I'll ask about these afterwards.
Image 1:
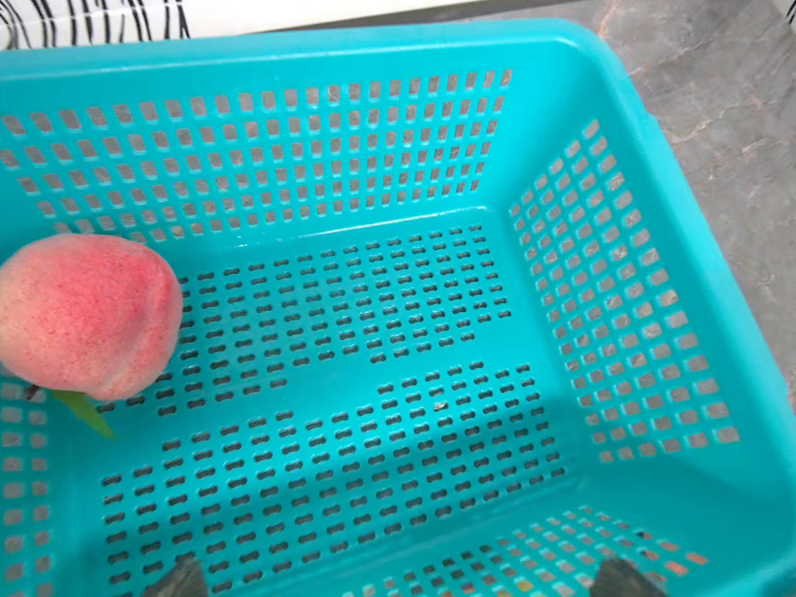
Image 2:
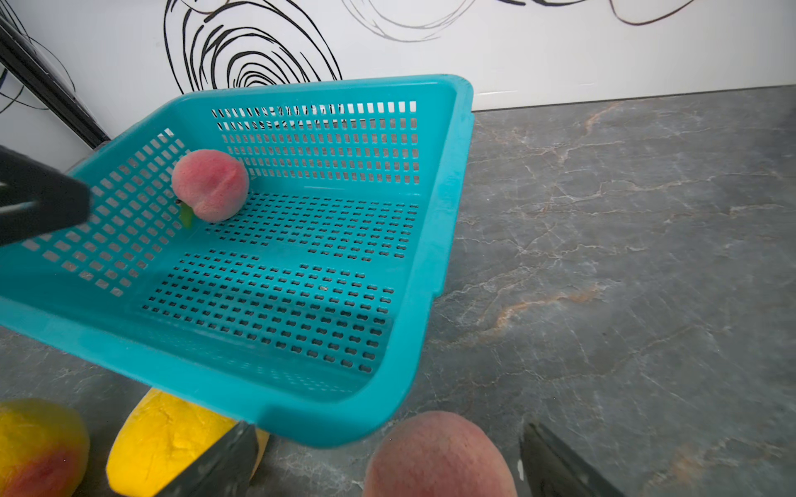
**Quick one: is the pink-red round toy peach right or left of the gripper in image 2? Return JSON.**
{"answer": "left"}

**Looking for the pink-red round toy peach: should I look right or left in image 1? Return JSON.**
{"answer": "left"}

